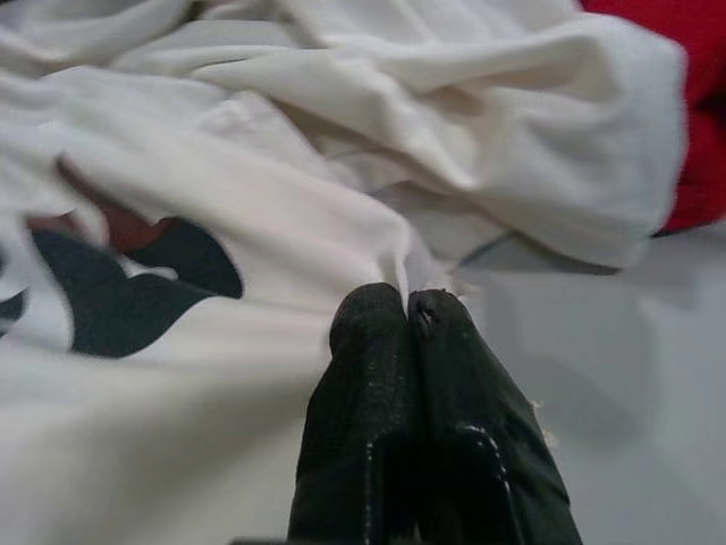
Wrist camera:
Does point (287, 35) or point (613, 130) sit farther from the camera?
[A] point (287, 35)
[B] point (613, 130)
[A]
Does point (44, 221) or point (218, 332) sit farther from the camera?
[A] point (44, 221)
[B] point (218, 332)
[A]
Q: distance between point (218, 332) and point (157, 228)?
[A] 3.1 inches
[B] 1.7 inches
[B]
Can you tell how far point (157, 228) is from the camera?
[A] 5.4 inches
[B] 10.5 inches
[A]
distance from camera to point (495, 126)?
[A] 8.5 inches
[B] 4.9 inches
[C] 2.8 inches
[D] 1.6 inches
[B]
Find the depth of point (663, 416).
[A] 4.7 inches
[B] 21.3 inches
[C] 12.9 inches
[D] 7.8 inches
[A]
